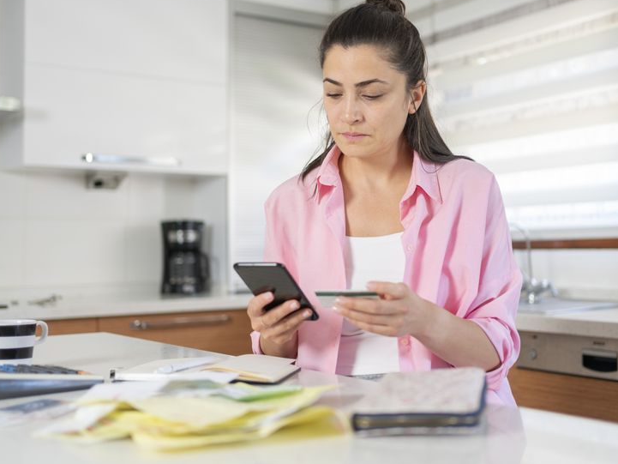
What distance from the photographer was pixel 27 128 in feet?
10.2

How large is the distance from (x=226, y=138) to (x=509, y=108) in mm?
1275

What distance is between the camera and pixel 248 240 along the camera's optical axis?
366 cm

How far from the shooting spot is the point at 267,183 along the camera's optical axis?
376 cm

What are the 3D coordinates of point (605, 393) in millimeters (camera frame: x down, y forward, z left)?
(450, 2163, -827)

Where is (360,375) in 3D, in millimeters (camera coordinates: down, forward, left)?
(279, 1532, -101)

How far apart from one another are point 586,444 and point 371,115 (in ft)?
3.07

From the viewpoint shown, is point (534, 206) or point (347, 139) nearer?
point (347, 139)

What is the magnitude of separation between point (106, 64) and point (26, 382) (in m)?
2.38

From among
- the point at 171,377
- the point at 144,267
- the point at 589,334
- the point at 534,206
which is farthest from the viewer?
the point at 144,267

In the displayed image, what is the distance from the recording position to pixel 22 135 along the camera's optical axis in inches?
122

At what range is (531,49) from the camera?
9.83ft

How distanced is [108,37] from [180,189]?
2.75 ft

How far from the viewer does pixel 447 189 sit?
1601 millimetres

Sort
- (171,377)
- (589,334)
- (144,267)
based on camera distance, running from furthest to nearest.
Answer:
(144,267) → (589,334) → (171,377)

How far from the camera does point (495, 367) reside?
1451 mm

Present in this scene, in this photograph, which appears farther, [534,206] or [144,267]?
[144,267]

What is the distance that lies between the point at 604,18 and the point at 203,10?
1.73m

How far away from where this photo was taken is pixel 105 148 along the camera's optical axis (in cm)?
327

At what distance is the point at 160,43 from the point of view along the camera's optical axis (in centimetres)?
340

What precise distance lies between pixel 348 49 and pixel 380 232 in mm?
394

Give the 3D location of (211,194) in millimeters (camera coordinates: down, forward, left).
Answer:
(-178, 3716, 460)

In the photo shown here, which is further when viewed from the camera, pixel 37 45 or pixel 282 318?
pixel 37 45
